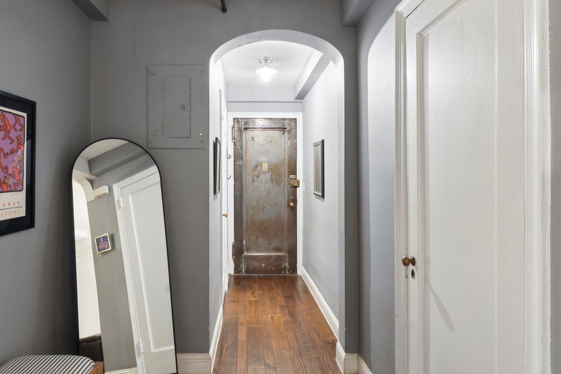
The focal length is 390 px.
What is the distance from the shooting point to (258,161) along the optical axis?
17.4 feet

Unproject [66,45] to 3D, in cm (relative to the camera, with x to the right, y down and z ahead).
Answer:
(-121, -80, 211)

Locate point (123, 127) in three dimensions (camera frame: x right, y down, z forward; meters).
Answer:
(-1.04, -0.39, 2.50)

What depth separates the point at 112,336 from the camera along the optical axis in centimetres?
213

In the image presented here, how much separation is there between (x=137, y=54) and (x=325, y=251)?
8.19ft

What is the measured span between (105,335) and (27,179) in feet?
3.16

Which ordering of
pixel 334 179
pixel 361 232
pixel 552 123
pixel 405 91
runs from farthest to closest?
pixel 334 179
pixel 361 232
pixel 405 91
pixel 552 123

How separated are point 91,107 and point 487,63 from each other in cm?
225

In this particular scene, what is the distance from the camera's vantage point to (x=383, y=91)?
2.08 meters

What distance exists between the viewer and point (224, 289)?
14.2 ft

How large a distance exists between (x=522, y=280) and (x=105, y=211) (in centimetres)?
198

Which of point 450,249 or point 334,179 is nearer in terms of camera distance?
point 450,249

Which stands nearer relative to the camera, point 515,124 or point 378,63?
point 515,124

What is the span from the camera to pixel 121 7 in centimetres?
248

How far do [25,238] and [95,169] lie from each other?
604mm

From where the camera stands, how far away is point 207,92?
2573 millimetres

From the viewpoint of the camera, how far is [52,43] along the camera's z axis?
194cm

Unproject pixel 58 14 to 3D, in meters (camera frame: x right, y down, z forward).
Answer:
(-1.20, -0.93, 2.00)

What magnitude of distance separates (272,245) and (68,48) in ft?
12.2

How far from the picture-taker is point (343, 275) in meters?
2.67

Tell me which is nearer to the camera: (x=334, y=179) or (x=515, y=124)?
(x=515, y=124)

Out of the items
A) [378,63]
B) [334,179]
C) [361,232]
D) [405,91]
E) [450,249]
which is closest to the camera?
[450,249]

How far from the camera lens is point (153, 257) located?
236 cm
